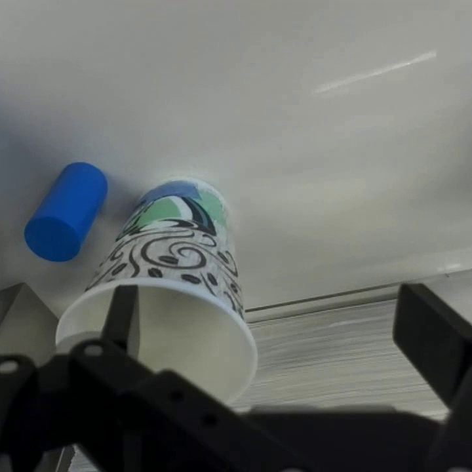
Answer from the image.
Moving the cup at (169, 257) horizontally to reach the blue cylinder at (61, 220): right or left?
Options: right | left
left
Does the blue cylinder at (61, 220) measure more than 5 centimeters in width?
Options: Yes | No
No
